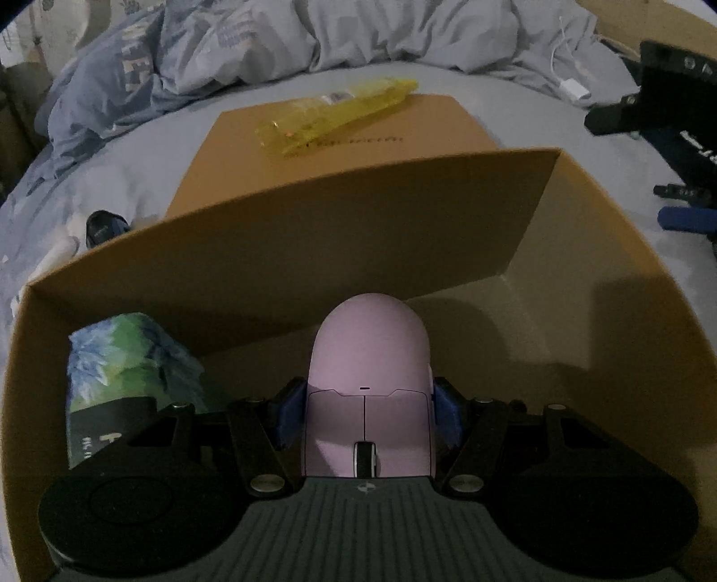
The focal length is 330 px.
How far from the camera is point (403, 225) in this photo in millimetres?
157

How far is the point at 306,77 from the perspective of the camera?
20.26 inches

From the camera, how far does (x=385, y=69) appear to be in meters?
0.53

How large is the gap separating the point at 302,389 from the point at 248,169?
0.20 meters

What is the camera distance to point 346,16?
0.48 m

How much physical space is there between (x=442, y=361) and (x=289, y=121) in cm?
21.9

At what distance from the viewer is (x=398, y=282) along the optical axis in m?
0.20

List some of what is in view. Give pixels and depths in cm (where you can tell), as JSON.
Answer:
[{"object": "pink computer mouse", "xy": [369, 358], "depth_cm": 12.7}, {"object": "yellow tube", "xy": [336, 114], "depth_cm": 26.4}, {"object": "blue-green packet", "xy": [121, 363], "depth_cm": 9.3}, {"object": "white stick", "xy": [54, 255]}, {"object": "open brown cardboard box", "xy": [314, 233], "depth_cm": 14.2}, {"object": "box lid", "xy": [439, 123], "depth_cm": 29.3}]

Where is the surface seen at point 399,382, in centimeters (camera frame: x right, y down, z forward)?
(1.1, 2.9, 12.2)

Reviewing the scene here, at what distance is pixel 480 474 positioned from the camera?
6.1 cm

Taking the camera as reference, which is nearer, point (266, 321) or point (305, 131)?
point (266, 321)

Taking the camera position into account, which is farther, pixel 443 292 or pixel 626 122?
pixel 443 292

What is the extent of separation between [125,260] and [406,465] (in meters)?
0.14

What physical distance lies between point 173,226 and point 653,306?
20.6 centimetres

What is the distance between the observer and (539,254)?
0.619ft

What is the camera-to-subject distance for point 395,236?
162 mm

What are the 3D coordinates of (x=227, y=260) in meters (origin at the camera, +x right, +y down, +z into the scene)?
(-0.062, -0.019, 0.136)

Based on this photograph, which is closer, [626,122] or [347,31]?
[626,122]
